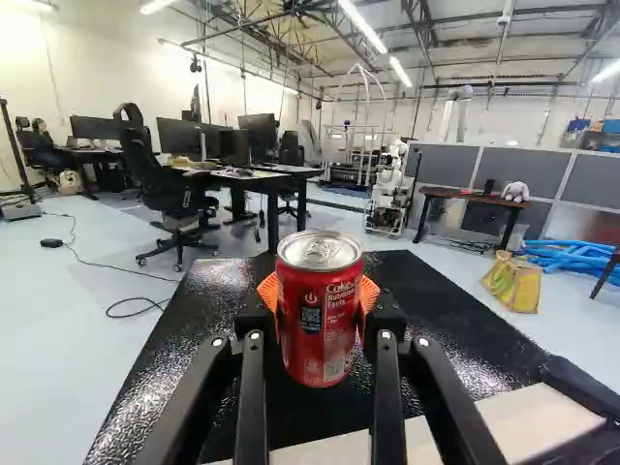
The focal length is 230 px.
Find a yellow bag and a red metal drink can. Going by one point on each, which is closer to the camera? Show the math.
Yellow bag: at (513, 281), depth ≈ 171.2 cm
Red metal drink can: at (320, 263), depth ≈ 13.2 cm
Comparison: 13.2 < 171.2
Answer: red metal drink can
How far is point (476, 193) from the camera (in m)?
2.758
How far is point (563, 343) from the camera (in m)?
1.417
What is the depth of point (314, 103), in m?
6.653
